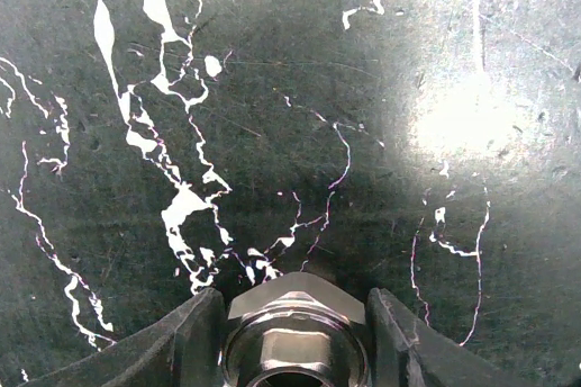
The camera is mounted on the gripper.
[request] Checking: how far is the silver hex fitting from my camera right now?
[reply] Approx. 111 millimetres.
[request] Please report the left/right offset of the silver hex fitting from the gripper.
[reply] 2 millimetres right.
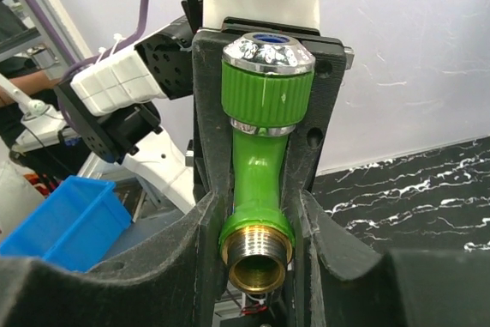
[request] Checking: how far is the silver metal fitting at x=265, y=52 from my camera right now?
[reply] Approx. 141 millimetres.
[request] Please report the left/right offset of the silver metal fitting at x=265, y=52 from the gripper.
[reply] 4 millimetres right.
